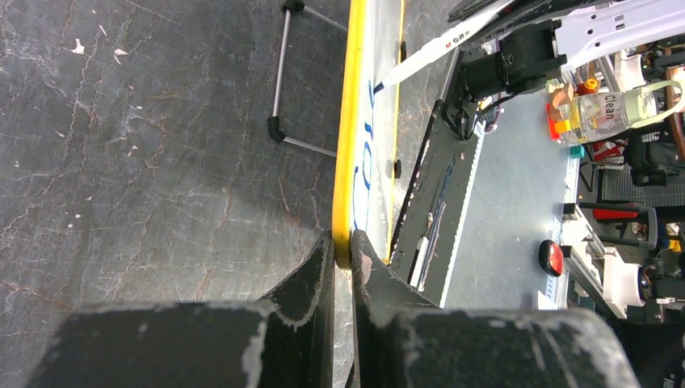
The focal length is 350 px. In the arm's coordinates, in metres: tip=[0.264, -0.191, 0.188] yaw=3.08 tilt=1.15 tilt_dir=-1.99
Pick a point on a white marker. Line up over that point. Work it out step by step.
White marker: pixel (460, 32)
Where the gripper would land: (209, 243)
Offset right in the picture ~ 0.061 m
Offset up in the picture ~ 0.108 m
Picture right, in the arm's axes = (cos(yaw), sin(yaw)) = (cos(3.08), sin(3.08)) = (-0.998, 0.062)
Picture up, in the arm's axes = (-sin(yaw), cos(yaw)) = (-0.062, -0.998)
Move = offset right * picture right + offset up * picture up = 0.061 * (-0.998, 0.062) + 0.108 * (-0.062, -0.998) = (-0.068, -0.104) m
New position = tip + move = (0.264, -0.191) + (-0.068, -0.104) = (0.196, -0.295) m
Distance to move = sqrt((-0.068)**2 + (-0.104)**2) = 0.124 m
Lined up before moving (within 0.02 m)? 0.124 >= 0.02, so no
